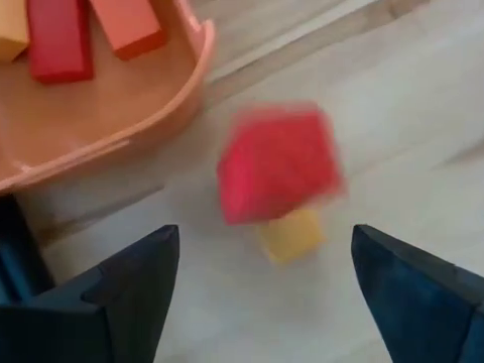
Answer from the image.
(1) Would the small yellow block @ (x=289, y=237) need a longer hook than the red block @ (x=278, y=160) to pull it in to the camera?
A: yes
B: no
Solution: A: yes
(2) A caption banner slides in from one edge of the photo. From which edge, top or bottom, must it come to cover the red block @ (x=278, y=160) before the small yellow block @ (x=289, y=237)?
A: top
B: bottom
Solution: A: top
